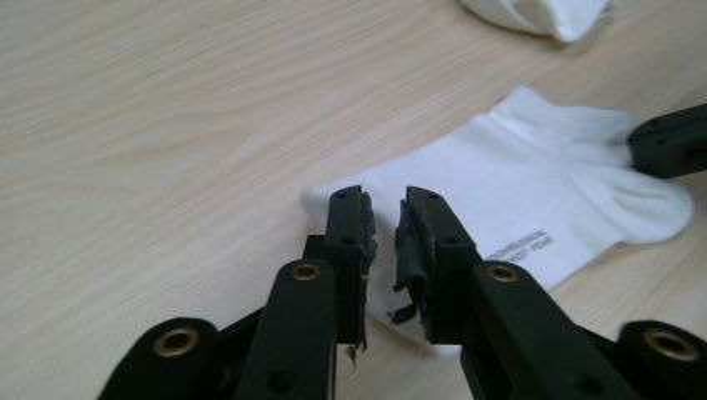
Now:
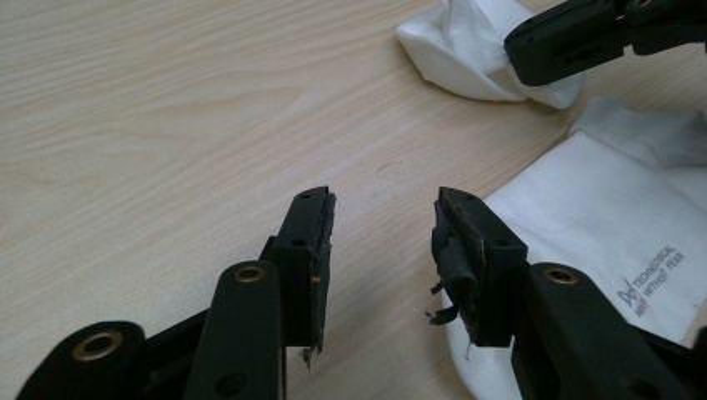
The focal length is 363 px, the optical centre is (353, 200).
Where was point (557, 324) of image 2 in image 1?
on the gripper
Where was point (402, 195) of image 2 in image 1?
hidden
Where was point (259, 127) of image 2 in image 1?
[204, 175]
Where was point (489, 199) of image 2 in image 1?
hidden
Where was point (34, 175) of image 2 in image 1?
out of view
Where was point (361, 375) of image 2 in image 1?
out of view
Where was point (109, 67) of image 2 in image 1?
[55, 114]
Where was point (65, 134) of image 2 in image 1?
[5, 189]
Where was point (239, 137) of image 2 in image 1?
[182, 187]
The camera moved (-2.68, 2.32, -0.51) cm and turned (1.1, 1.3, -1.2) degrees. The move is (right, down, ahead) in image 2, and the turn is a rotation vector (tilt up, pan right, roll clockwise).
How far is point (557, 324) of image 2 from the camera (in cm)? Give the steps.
In image 1: it moves with the camera, so can't triangulate
Depth by eye: about 5.8 cm
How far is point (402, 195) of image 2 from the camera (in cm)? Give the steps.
In image 1: hidden, so can't triangulate
Depth by eye: about 15.2 cm
